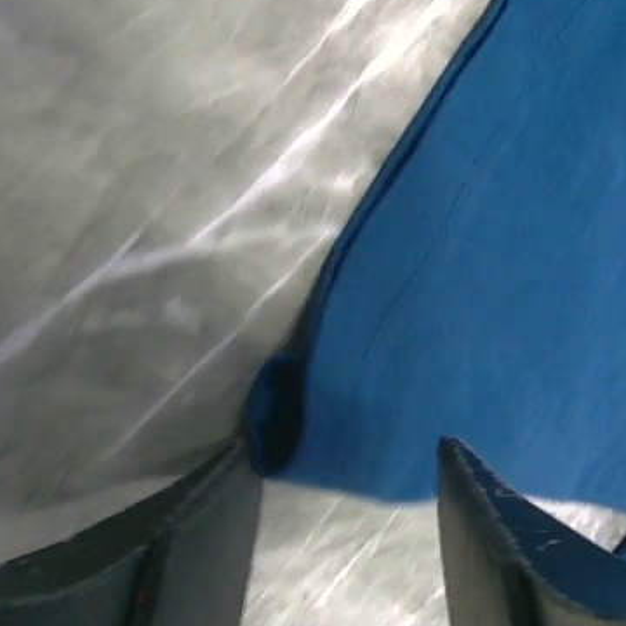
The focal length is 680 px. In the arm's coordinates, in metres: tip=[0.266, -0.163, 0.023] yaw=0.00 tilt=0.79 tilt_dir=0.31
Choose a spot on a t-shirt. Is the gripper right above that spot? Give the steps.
T-shirt: at (275, 416)
Going straight down, the gripper lands at: (312, 422)
Offset right in the image ≈ -0.009 m
Offset up in the image ≈ 0.006 m
Image right, in the arm's axes = (cos(yaw), sin(yaw)) = (cos(0.00), sin(0.00)) = (1.000, 0.000)
Image up, in the arm's axes = (-sin(yaw), cos(yaw)) = (0.000, 1.000)
Move = offset right × image right + offset up × image up = -0.009 × (1.000, 0.000) + 0.006 × (0.000, 1.000) = (-0.009, 0.006) m
New position = tip + move = (0.266, -0.163) + (-0.009, 0.006) = (0.257, -0.157) m
Distance to move = √((-0.009)² + 0.006²) = 0.011 m
Lined up (within 0.02 m)? 0.011 < 0.02, so yes
